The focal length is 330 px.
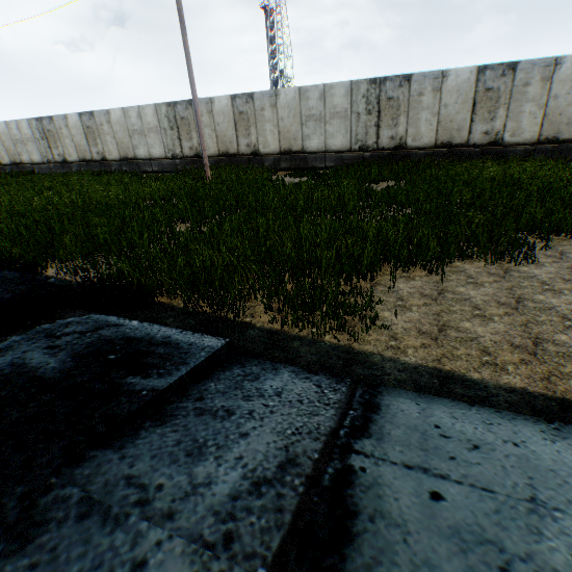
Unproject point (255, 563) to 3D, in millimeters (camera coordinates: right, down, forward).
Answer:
(-148, 1333, 1634)

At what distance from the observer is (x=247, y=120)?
16.9 metres

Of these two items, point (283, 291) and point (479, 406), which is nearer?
point (479, 406)

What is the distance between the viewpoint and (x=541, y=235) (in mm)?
6861

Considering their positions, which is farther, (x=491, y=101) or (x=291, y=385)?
(x=491, y=101)

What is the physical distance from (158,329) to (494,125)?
15.2 m

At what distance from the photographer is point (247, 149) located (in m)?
17.6

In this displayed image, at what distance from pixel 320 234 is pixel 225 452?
518cm

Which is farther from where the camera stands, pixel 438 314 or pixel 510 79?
pixel 510 79

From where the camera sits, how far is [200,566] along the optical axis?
64.1 inches

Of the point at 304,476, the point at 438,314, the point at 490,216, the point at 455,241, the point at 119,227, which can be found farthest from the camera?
the point at 119,227

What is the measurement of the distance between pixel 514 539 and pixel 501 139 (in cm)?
1568

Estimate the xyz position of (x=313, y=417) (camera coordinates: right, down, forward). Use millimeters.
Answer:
(235, 1117, 2862)

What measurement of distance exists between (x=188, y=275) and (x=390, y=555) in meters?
4.71

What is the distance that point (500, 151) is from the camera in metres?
13.6

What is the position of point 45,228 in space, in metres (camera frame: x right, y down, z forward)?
(-6.51, -1.57, 8.93)

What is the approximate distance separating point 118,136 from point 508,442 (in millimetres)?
23787

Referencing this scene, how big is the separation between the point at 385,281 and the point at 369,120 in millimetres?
12081

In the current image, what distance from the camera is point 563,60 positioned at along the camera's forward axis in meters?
11.8

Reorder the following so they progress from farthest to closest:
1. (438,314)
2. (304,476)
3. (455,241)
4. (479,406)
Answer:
(455,241) > (438,314) > (479,406) > (304,476)

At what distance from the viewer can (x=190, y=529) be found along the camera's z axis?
1788 millimetres

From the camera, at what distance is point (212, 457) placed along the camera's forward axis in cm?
233

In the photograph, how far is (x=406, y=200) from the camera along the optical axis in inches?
375
